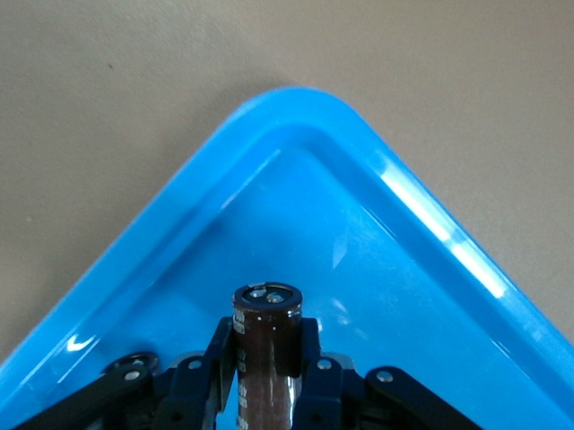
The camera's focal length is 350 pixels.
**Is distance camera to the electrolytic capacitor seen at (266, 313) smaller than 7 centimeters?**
no

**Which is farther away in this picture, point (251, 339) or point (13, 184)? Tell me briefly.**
Point (13, 184) sits farther back.

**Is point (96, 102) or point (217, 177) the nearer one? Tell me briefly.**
Point (217, 177), I think.

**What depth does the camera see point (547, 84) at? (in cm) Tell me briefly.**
About 16.6 centimeters from the camera.

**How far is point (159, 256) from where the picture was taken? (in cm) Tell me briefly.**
Close to 16.6 centimeters.

